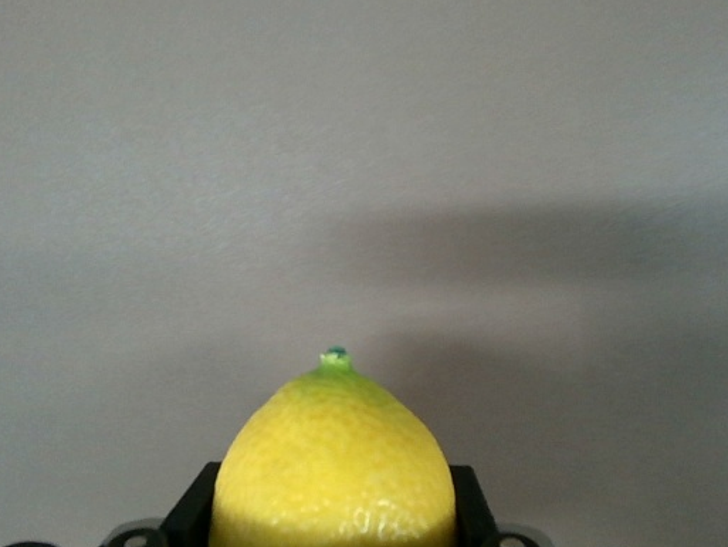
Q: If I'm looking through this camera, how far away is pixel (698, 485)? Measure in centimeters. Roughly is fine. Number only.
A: 22
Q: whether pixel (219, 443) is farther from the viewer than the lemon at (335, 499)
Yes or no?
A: Yes
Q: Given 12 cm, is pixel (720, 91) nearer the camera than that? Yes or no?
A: No
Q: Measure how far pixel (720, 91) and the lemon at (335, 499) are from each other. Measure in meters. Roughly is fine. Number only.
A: 0.21
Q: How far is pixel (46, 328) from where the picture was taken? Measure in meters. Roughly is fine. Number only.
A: 0.24
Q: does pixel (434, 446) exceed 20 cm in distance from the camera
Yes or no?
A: No
